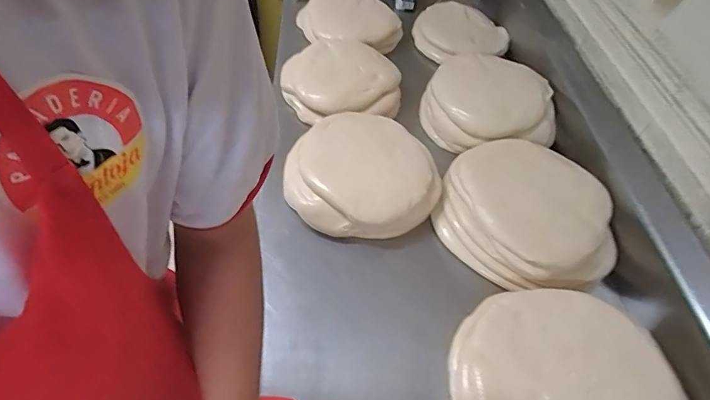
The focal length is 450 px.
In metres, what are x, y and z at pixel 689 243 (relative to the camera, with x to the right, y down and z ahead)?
(0.497, 0.066, 0.697)

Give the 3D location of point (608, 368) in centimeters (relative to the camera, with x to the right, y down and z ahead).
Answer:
(32.4, 21.6, 59.0)

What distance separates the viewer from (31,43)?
16.8cm

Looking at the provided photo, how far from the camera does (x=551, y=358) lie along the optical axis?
0.61 metres

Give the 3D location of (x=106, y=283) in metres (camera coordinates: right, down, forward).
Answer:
(-0.142, 0.048, 0.250)

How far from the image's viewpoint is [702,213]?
0.69 m

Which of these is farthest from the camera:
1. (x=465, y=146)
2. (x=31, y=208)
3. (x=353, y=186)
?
(x=465, y=146)

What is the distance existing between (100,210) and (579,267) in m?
0.68

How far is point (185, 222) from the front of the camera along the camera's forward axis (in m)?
0.33

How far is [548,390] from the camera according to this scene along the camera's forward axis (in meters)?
0.59

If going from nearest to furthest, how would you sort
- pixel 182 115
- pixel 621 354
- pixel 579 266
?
1. pixel 182 115
2. pixel 621 354
3. pixel 579 266

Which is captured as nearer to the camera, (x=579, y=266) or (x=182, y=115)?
(x=182, y=115)

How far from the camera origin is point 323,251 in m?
0.77

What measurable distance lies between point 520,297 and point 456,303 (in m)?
0.10

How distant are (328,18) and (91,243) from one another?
1.06 m

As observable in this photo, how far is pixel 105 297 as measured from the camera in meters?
0.25

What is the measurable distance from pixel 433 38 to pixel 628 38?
0.47 metres

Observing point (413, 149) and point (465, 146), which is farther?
point (465, 146)

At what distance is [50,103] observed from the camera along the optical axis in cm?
18.1

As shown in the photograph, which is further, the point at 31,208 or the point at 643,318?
the point at 643,318

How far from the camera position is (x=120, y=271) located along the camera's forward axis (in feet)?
0.86

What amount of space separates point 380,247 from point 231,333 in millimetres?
405

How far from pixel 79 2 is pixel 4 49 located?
0.03 m
